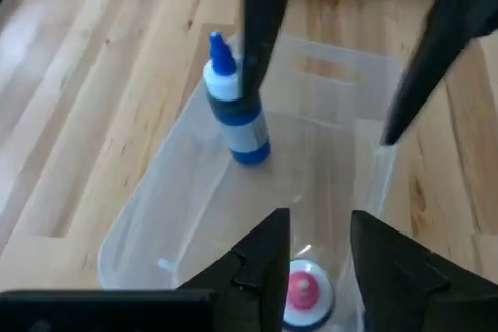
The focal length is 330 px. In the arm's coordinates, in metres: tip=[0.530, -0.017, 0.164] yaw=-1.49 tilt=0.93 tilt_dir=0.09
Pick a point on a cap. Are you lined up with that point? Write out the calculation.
Cap: pixel (306, 287)
Where the gripper would land if lowered vertically: (315, 306)
Gap right in the image: about -0.006 m
Gap up in the image: about 0.012 m
Image right, in the arm's axes = (cos(yaw), sin(yaw)) = (cos(-1.49), sin(-1.49)) = (0.081, -0.997)
Image up, in the arm's axes = (-sin(yaw), cos(yaw)) = (0.997, 0.081)
Move = gap right * image right + gap up * image up = -0.006 * (0.081, -0.997) + 0.012 * (0.997, 0.081) = (0.011, 0.007) m
New position = tip + move = (0.530, -0.017) + (0.011, 0.007) = (0.541, -0.010) m
Distance to move = sqrt(0.011^2 + 0.007^2) = 0.013 m
Lined up (within 0.02 m)? 0.013 < 0.02, so yes
